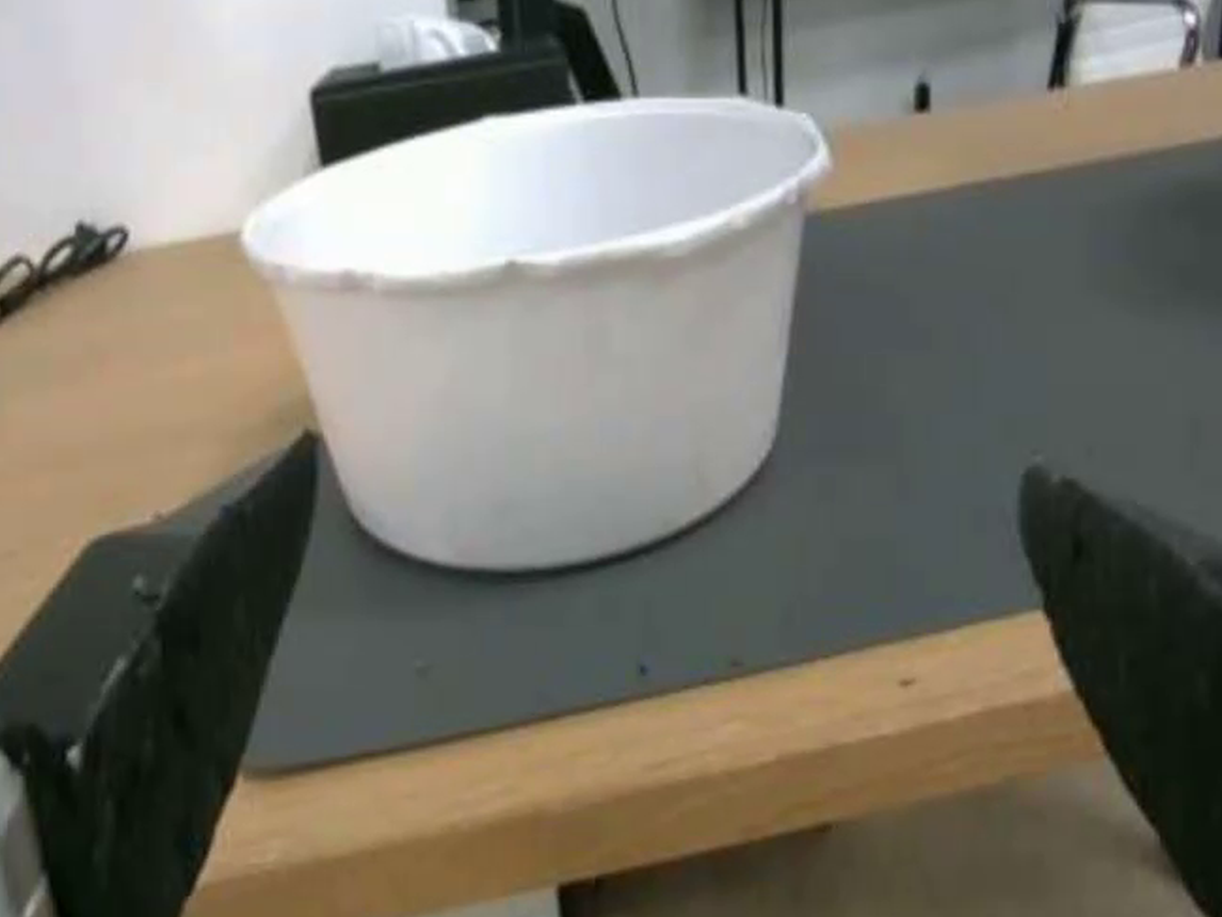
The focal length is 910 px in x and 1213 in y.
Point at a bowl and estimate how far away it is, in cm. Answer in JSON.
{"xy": [548, 339], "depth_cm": 27.8}
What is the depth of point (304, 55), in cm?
79.4
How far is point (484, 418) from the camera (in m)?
0.291
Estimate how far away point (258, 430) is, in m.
0.464
